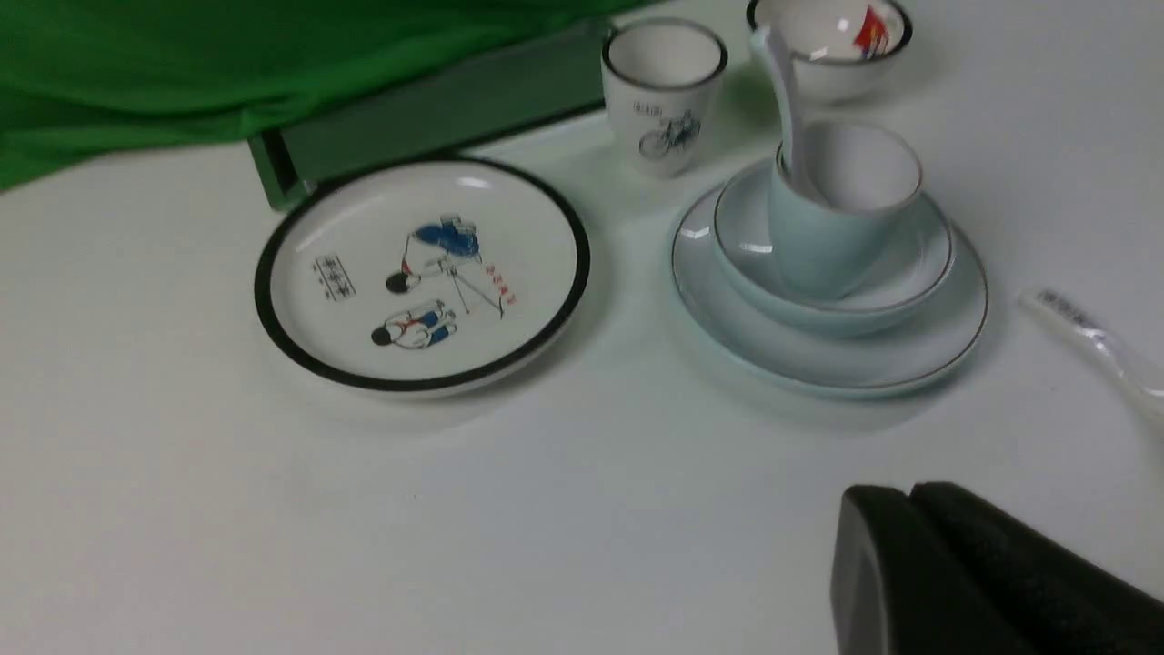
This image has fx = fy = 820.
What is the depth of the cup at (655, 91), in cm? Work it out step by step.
Actual size ≈ 6.7 cm
Edges: (603, 72), (706, 111)
Size in pixels = √((706 − 603)² + (111 − 72)²) = 110 px
Depth = focal length × actual size / size in pixels = 820 × 6.7 / 110 = 49.9 cm
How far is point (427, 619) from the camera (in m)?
0.36
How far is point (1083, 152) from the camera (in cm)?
56.9
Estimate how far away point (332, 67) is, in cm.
60.3
